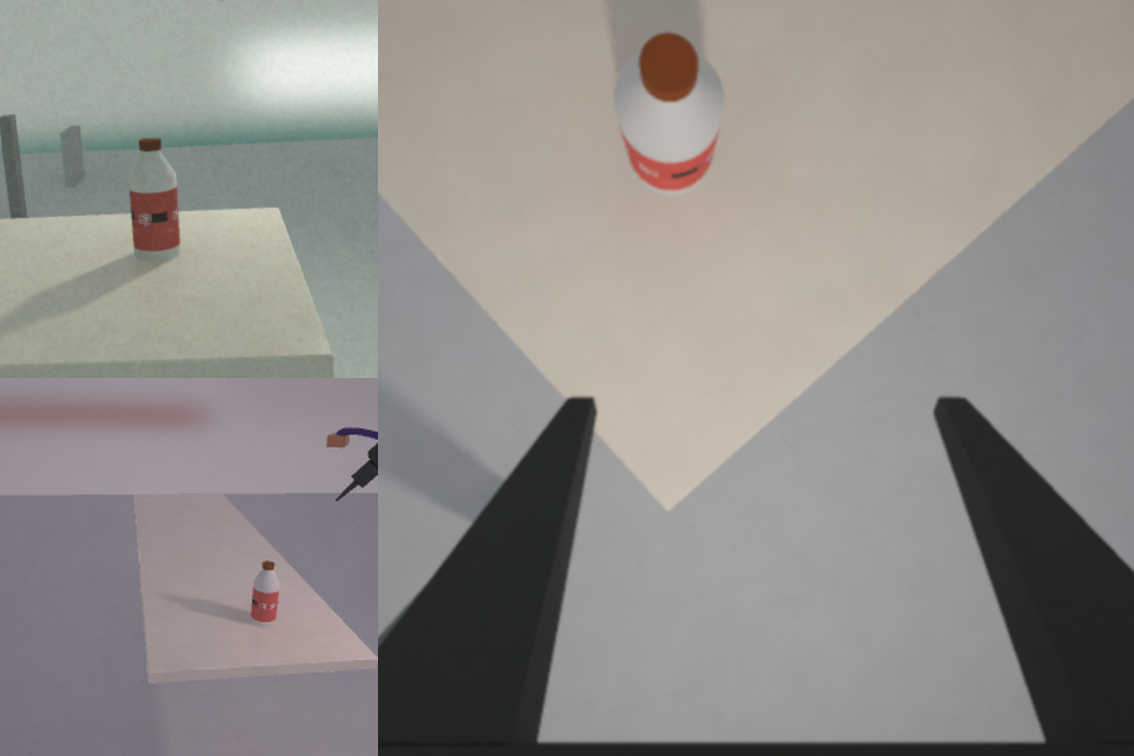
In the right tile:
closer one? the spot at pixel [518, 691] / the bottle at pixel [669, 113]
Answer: The spot at pixel [518, 691]
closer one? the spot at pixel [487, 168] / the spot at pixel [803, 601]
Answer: The spot at pixel [487, 168]
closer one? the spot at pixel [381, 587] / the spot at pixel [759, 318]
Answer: The spot at pixel [759, 318]
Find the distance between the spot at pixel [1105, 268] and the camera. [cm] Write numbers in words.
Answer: One hundred twenty-one centimetres
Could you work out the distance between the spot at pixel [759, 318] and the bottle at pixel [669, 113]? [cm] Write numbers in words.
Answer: Nineteen centimetres
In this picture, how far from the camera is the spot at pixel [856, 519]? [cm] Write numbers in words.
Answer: One hundred twenty centimetres
